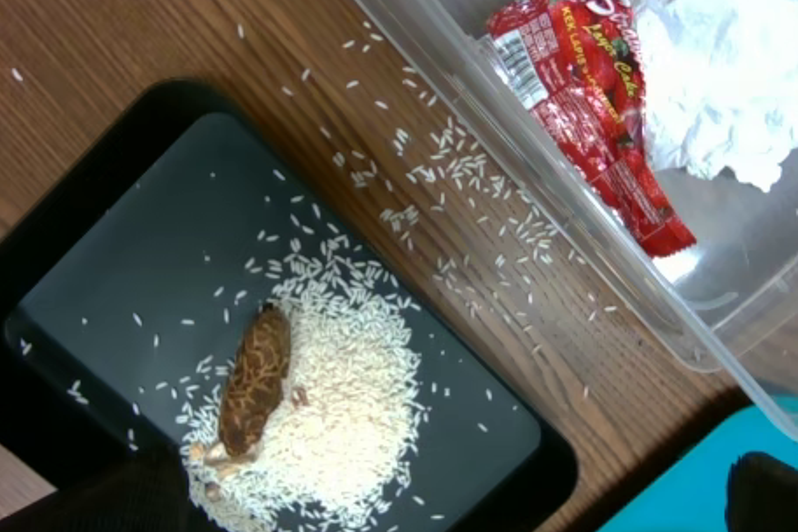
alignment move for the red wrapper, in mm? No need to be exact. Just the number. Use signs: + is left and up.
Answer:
[-45, +56]
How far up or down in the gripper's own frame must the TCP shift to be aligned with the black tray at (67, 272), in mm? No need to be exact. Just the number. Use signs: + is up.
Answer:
-51
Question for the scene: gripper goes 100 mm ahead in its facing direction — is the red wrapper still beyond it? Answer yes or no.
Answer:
yes
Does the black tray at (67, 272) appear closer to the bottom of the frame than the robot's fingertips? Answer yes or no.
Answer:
no
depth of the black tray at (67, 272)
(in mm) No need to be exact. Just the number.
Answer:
282
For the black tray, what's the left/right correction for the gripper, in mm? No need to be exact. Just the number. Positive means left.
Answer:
+197
